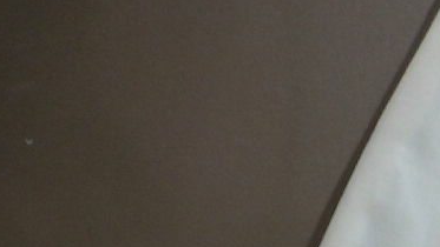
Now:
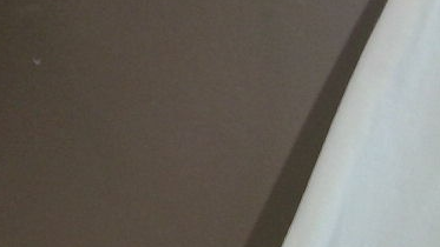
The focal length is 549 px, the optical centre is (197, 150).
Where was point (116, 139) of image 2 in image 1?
[109, 222]
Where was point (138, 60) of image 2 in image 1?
[135, 137]
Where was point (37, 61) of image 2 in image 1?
[27, 138]
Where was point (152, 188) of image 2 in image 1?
out of view
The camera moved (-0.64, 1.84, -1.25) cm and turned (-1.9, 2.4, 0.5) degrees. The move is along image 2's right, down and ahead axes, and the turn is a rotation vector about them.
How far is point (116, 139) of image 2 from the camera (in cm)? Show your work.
Match in image 1: (109, 222)
Lens distortion: small
Corrected for the turn = (109, 222) rotated by (1.9, -2.4, -0.5) degrees = (86, 205)
Disparity in y = 205 - 139 = 66 px
Pixels from centre = 205 - 150 = 55 px
Depth = (focal length * move down - pixels from centre * move ahead) / disparity = (549 * 1.84 - 55 * (-1.25)) / 66 = (1010.16 - (-68.75)) / 66 = 1078.91 / 66 = 16.3 cm
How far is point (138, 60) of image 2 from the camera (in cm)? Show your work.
Match in image 1: (135, 137)
Lens distortion: small
Corrected for the turn = (135, 137) rotated by (1.9, -2.4, -0.5) degrees = (111, 119)
Disparity in y = 119 - 60 = 59 px
Pixels from centre = 119 - 150 = -31 px
Depth = (focal length * move down - pixels from centre * move ahead) / disparity = (549 * 1.84 - (-31) * (-1.25)) / 59 = (1010.16 - 38.75) / 59 = 971.41 / 59 = 16.5 cm
